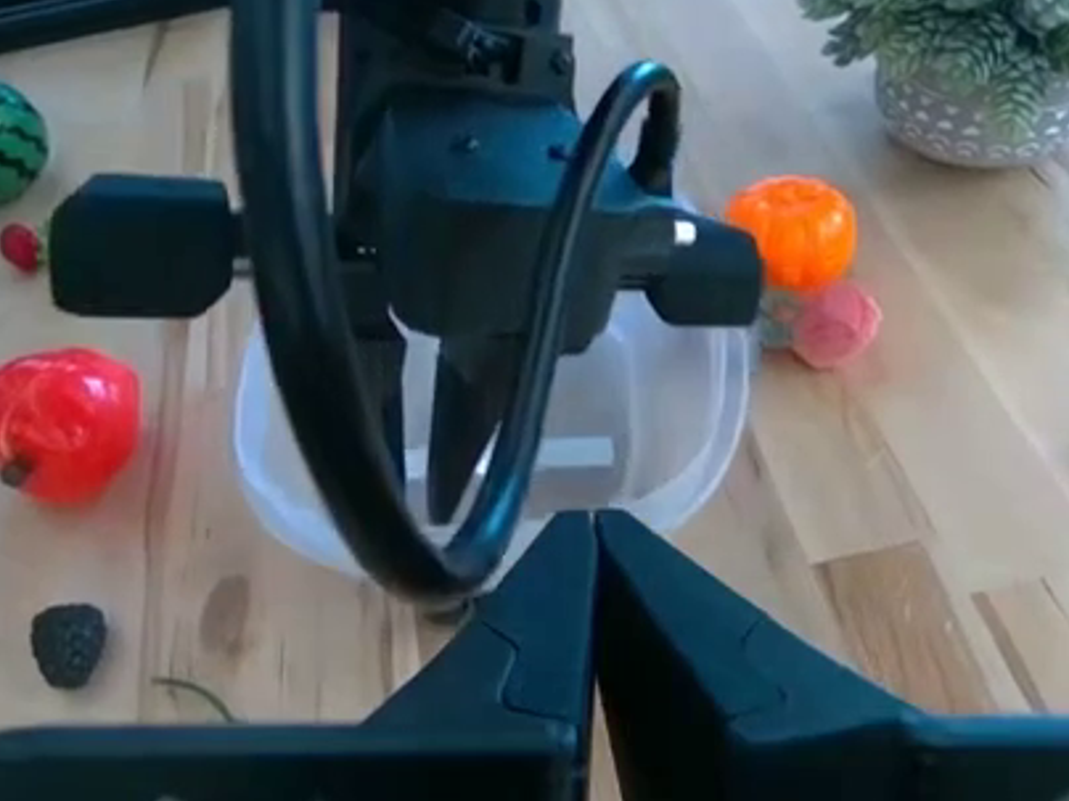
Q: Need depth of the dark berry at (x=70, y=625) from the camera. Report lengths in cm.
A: 28.4 centimeters from the camera.
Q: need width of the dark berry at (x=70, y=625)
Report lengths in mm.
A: I'd put it at 22 millimeters.
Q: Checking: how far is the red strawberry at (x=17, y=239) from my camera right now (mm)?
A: It's about 425 millimeters away.
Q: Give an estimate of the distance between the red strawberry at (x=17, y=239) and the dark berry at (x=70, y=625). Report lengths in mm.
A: About 233 millimeters.
